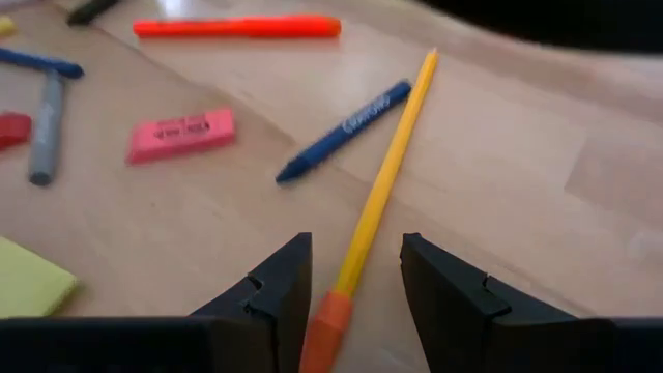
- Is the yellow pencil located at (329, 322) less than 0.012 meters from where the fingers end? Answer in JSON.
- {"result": false}
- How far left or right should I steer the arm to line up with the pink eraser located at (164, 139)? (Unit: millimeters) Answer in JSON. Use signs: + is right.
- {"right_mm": -85}
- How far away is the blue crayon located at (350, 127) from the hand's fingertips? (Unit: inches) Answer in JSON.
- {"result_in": 2.6}
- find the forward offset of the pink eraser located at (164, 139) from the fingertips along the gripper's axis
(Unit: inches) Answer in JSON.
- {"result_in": 2.1}
